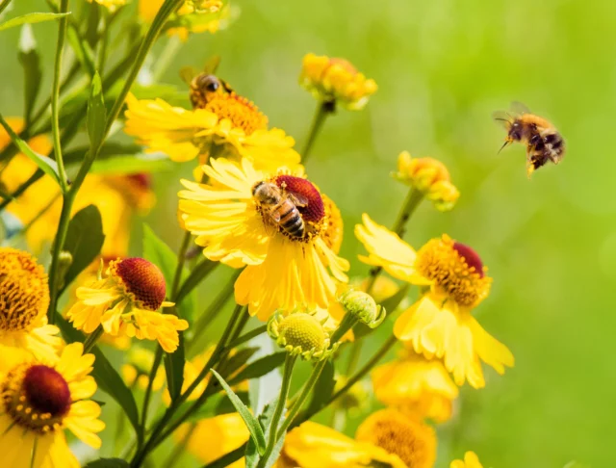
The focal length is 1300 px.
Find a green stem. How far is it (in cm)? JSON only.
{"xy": [317, 126], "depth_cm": 29.5}
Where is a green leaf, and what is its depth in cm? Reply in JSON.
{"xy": [104, 374], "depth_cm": 25.7}
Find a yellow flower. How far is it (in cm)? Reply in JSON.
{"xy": [209, 131], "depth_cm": 26.8}
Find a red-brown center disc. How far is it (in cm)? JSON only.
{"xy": [46, 390], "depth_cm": 22.9}
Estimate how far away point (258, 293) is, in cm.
25.0
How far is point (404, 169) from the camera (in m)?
0.303
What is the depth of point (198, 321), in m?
0.277
